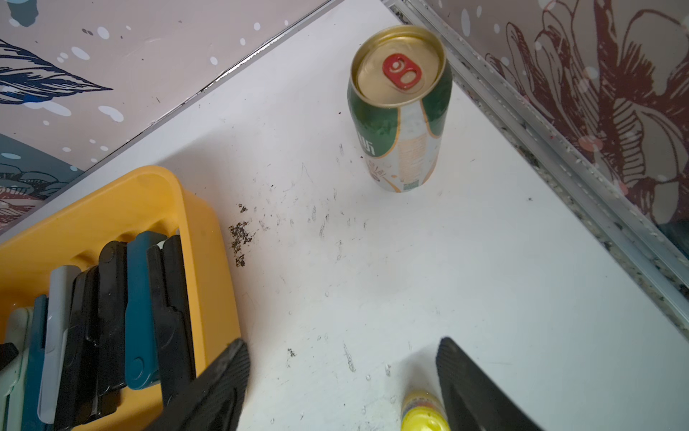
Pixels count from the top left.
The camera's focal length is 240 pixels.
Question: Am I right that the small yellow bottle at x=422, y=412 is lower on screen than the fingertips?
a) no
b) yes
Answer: b

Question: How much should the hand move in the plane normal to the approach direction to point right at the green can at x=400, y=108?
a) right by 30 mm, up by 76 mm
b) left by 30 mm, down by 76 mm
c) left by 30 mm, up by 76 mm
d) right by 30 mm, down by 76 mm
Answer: a

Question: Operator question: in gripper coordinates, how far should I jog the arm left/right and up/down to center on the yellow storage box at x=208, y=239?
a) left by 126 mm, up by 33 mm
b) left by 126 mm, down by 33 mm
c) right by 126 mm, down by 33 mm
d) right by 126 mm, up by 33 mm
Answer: b

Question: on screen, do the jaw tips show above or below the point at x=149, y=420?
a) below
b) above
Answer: b

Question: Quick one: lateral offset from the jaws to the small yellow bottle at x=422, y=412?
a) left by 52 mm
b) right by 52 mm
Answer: b

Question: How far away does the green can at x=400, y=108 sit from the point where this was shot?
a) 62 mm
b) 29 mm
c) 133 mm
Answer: c

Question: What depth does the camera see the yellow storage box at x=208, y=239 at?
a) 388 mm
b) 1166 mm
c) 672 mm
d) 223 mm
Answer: d

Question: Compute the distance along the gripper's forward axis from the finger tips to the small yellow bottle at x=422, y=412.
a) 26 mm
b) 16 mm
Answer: a

